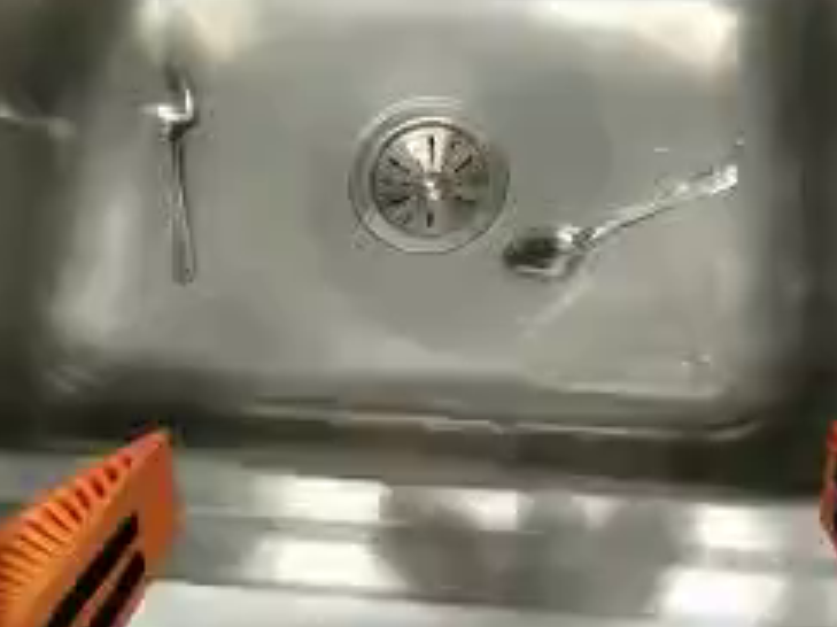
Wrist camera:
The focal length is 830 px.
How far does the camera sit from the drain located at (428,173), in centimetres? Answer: Around 59.6 centimetres
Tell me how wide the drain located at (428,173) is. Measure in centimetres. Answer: Around 10.9 centimetres
